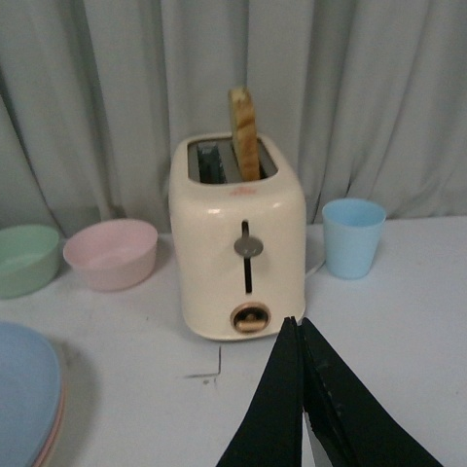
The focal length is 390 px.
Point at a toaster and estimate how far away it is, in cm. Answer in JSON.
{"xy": [236, 229], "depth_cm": 33.1}
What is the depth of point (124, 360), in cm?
39.0
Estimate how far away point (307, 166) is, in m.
0.54
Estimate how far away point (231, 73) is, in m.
0.46
